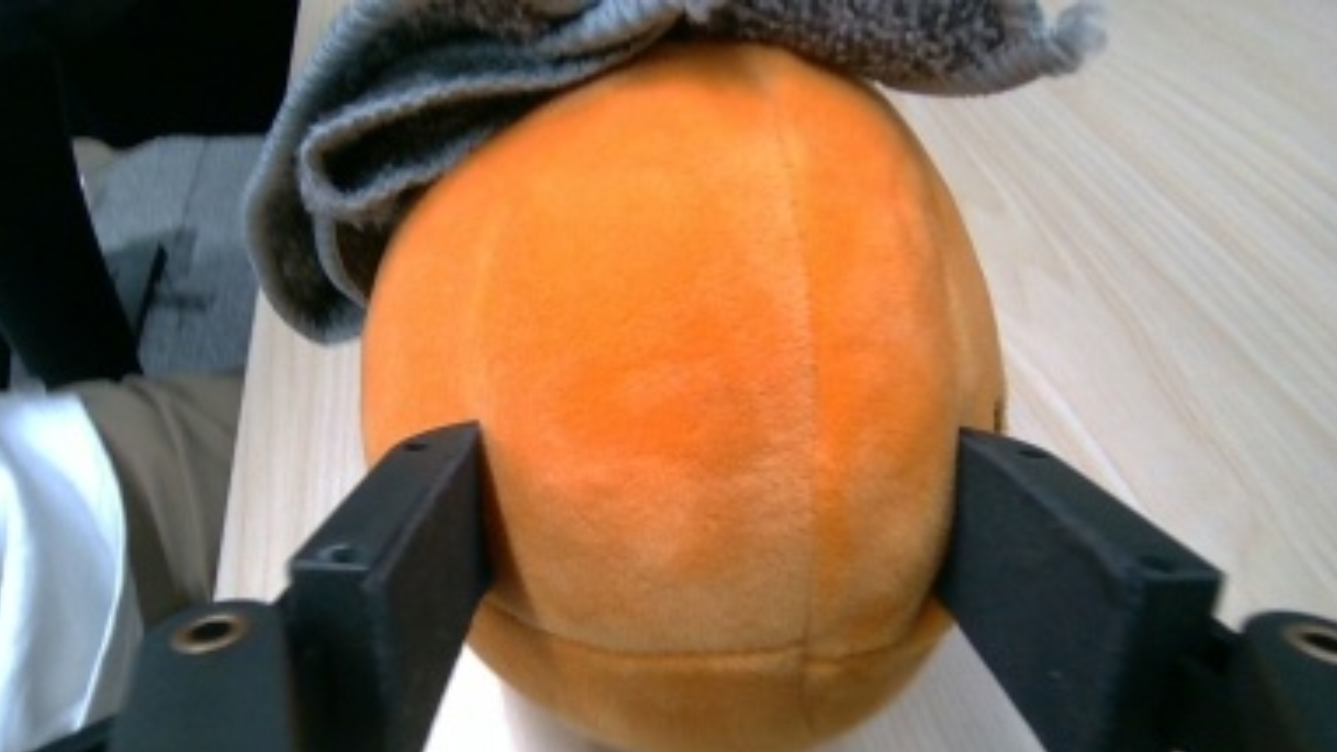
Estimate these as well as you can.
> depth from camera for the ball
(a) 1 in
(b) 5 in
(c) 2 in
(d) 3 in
d
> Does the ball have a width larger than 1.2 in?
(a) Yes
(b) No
a
